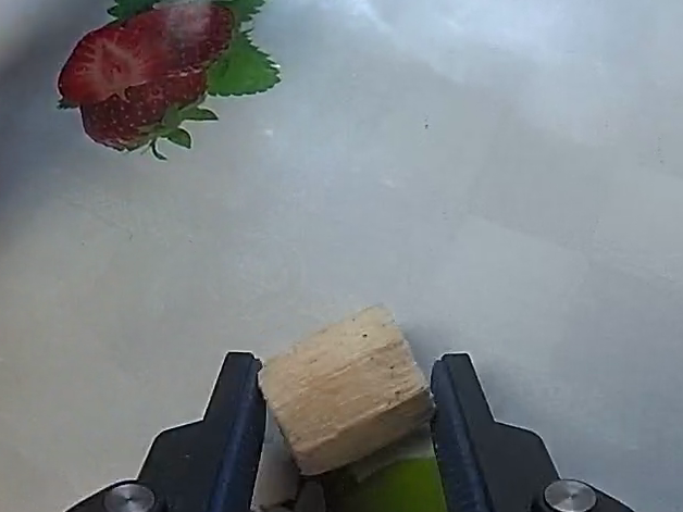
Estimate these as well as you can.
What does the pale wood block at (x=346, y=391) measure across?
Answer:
About 25 millimeters.
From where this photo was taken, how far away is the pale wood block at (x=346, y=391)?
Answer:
About 109 millimeters.
